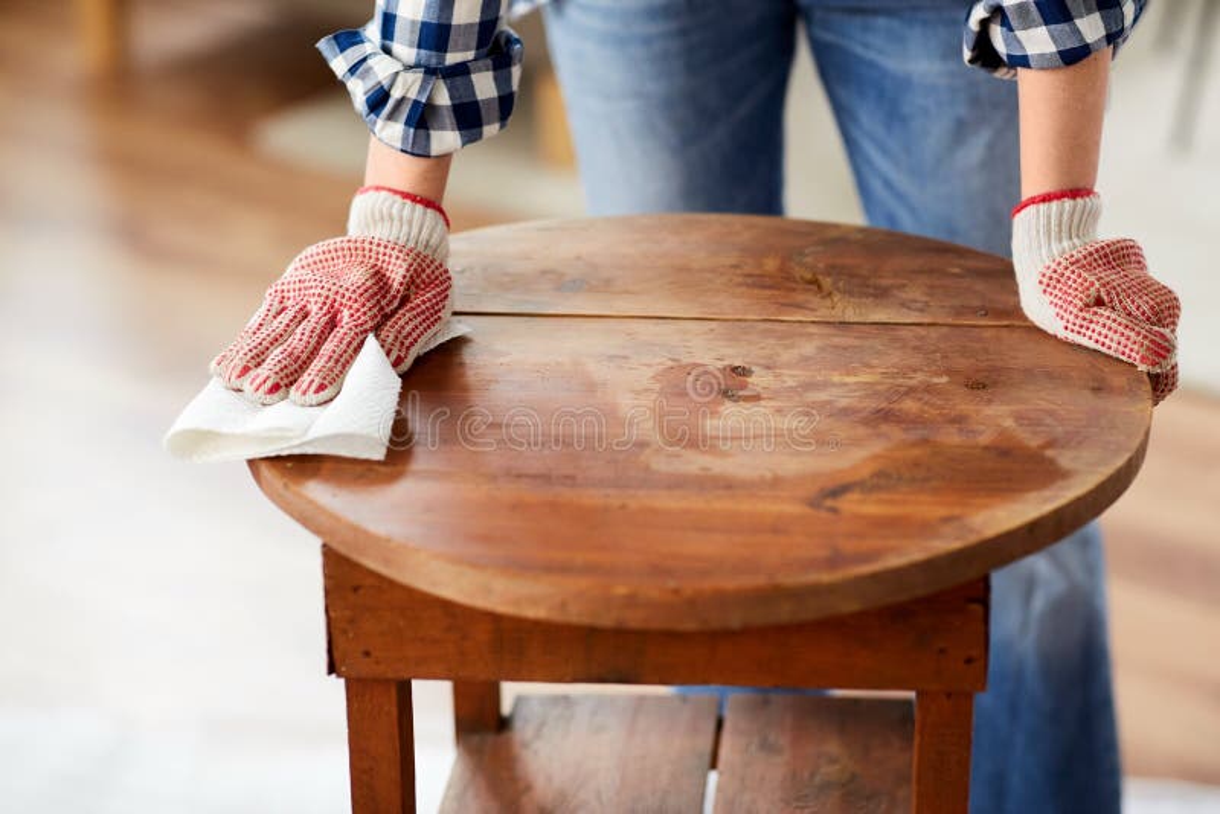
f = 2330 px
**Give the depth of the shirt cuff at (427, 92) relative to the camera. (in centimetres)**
Approx. 156.1 cm.

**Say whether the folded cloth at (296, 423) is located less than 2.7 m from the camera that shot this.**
Yes.

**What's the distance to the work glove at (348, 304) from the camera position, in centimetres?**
Approx. 151.3 cm.

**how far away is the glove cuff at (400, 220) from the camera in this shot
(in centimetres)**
Approx. 157.0 cm.

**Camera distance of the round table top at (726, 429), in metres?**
Approx. 1.459 m.

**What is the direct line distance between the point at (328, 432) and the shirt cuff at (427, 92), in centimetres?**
Approx. 27.0 cm.

